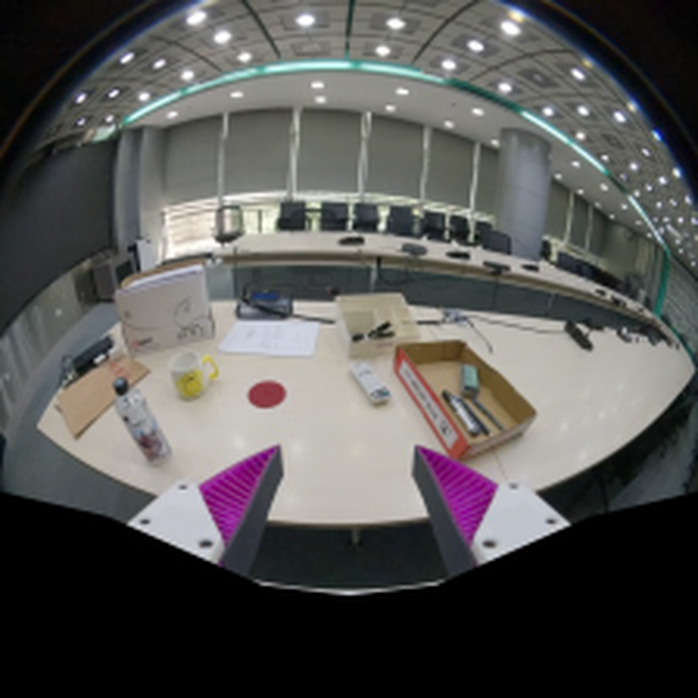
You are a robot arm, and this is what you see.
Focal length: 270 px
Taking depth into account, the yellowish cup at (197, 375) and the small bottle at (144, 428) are 8.6 in apart.
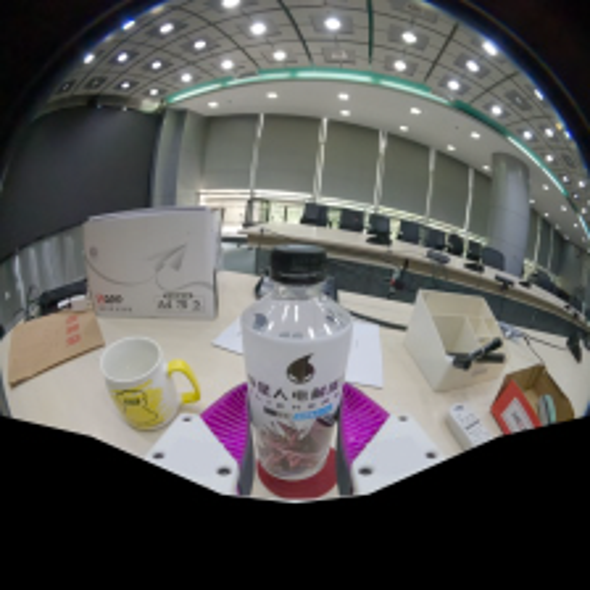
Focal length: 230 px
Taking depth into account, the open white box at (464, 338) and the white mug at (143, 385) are 20.5 in apart.
